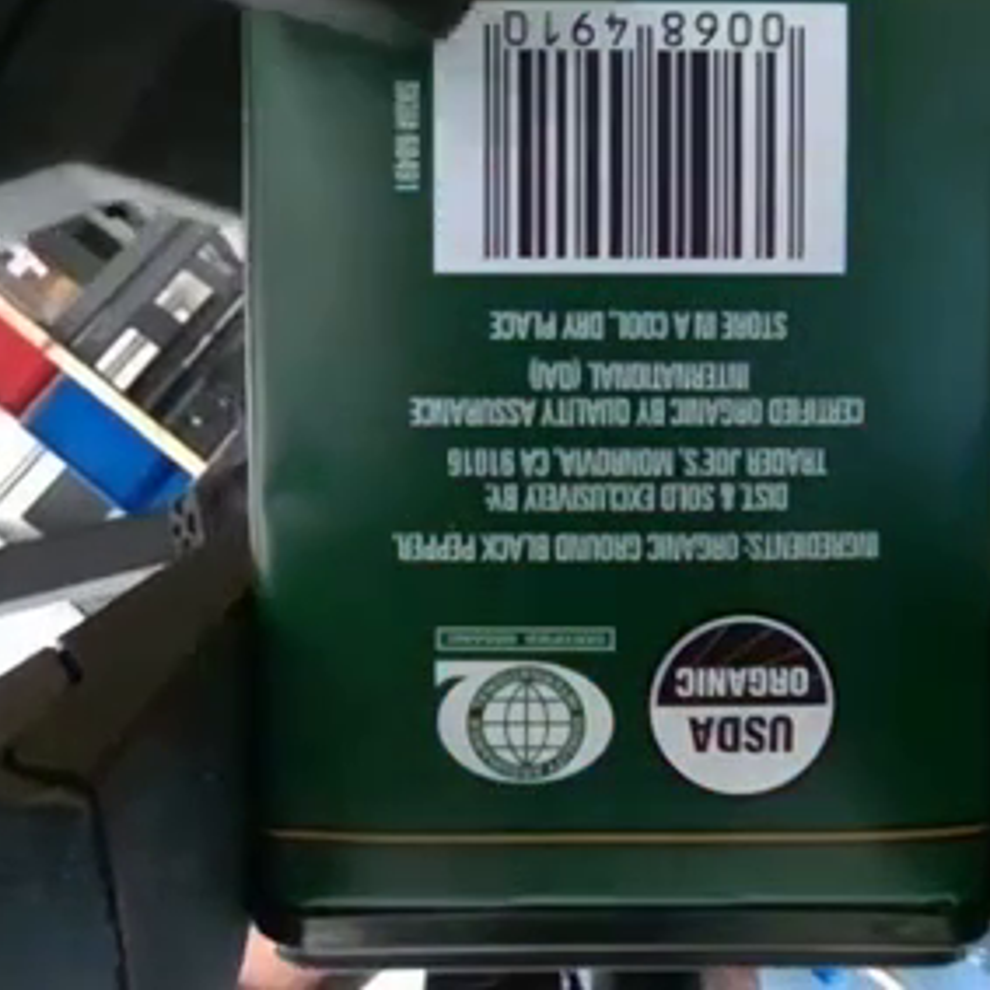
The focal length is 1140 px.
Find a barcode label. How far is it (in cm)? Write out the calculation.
Location: (638, 117)
Endpoints: (434, 135), (843, 140)
Apparent span = √((843 - 434)² + (140 - 135)²) = 409 px
Physical span ≈ 2.8 cm
Distance from the camera = focal length · physical span / apparent span = 1140 · 2.8 / 409 = 7.8 cm
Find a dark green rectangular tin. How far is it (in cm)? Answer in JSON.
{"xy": [491, 827], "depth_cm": 8.1}
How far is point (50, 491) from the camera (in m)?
3.34
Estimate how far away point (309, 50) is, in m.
0.08
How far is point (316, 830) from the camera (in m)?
0.08
